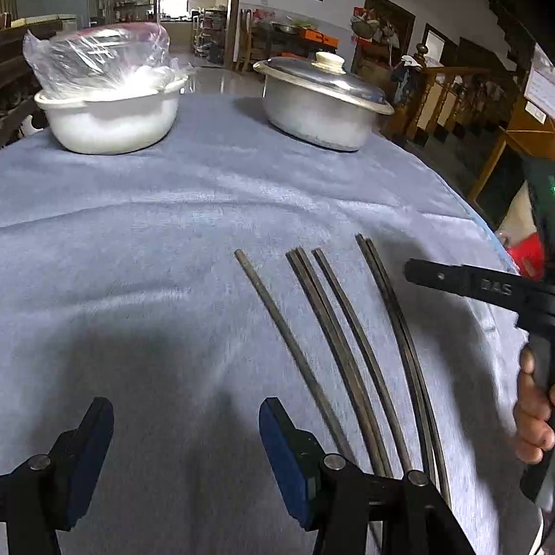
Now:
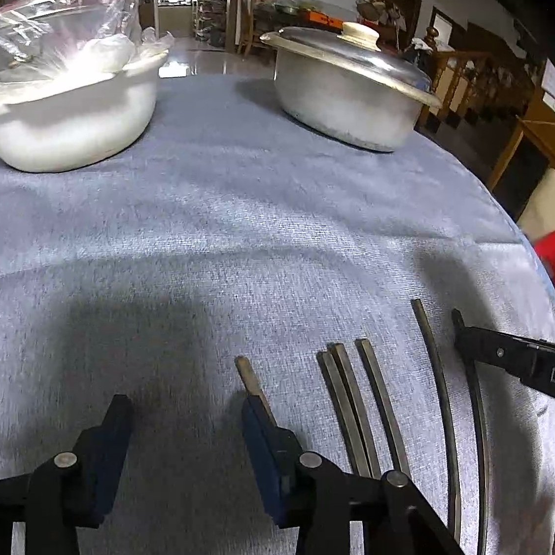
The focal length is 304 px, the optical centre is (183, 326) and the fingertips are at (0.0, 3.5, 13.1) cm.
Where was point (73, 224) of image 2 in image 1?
[127, 183]
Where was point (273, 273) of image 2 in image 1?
[257, 212]
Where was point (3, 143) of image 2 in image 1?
[68, 130]
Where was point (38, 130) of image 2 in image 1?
[100, 123]
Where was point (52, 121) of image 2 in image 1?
[110, 118]
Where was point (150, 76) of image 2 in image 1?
[176, 94]
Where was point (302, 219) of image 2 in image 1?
[276, 186]
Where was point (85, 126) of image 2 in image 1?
[132, 124]
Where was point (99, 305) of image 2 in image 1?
[150, 224]
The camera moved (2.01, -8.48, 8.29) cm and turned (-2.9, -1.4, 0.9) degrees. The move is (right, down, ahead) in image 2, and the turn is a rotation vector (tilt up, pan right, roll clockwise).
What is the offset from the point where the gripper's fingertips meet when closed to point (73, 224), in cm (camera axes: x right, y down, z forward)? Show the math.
Match in image 1: (127, 183)
Lens distortion: too large to triangulate
Estimated depth ≈ 17.9 cm
Right of the camera ≈ -7.1 cm
Down from the camera ≈ -6.6 cm
From the fingertips = (right, down, depth) - fingertips = (-7.1, -6.6, 17.9) - (0.0, 3.5, 13.1) = (-7.1, -10.1, 4.8) cm
Between the fingers? no
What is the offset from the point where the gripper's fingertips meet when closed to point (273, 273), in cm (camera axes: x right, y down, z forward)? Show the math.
Match in image 1: (257, 212)
Lens distortion: too large to triangulate
Estimated depth ≈ 16.0 cm
Right of the camera ≈ 5.0 cm
Down from the camera ≈ -2.9 cm
From the fingertips = (right, down, depth) - fingertips = (5.0, -2.9, 16.0) - (0.0, 3.5, 13.1) = (5.0, -6.4, 2.9) cm
Between the fingers? no
